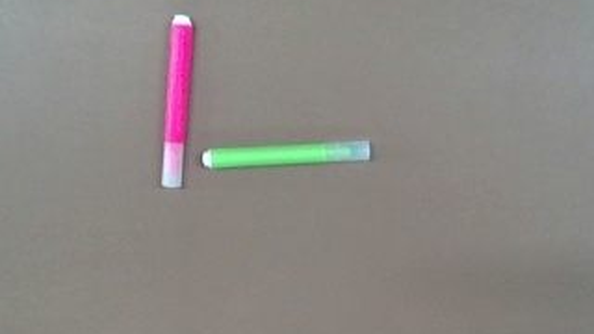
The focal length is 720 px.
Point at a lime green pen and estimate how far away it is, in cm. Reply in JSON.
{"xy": [329, 153], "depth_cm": 57.6}
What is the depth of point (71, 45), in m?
0.560
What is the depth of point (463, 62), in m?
0.566
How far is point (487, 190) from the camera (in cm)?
58.6
